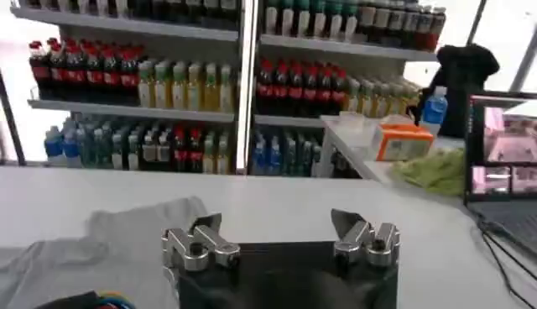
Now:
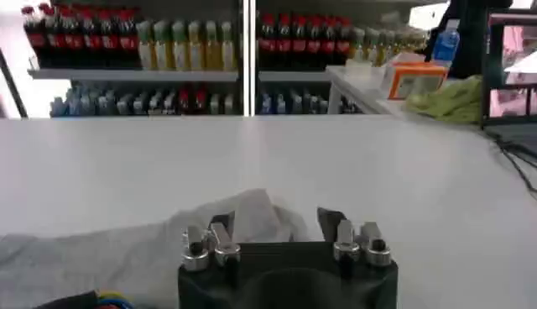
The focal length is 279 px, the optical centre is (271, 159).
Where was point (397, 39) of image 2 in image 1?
[391, 92]
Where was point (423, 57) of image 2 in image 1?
[412, 120]
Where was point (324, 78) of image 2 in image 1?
[318, 124]
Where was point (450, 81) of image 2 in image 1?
[440, 143]
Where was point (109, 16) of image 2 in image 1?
[113, 53]
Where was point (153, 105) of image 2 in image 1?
[148, 140]
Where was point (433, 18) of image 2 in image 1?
[426, 74]
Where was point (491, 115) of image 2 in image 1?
[473, 191]
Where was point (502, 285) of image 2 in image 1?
out of view
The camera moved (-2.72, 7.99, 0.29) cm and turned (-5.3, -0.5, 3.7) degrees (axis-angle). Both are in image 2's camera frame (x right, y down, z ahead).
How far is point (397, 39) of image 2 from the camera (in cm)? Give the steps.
Match in image 1: (391, 92)
Lens distortion: small
Corrected for the turn = (391, 92) rotated by (5.3, 0.5, -3.7) degrees = (392, 56)
Shift in y = 56 - 39 = 17 px
Pixels from centre = 56 - 159 = -103 px
Depth = (focal length * move down - pixels from centre * move ahead) / shift = (279 * 7.99 - (-103) * 0.29) / 17 = (2229.21 - (-29.87)) / 17 = 2259.08 / 17 = 132.9 cm
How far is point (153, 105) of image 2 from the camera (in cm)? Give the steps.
Match in image 1: (148, 140)
Lens distortion: small
Corrected for the turn = (148, 140) rotated by (5.3, 0.5, -3.7) degrees = (148, 122)
Shift in y = 122 - 105 = 17 px
Pixels from centre = 122 - 159 = -37 px
Depth = (focal length * move down - pixels from centre * move ahead) / shift = (279 * 7.99 - (-37) * 0.29) / 17 = (2229.21 - (-10.73)) / 17 = 2239.94 / 17 = 131.8 cm
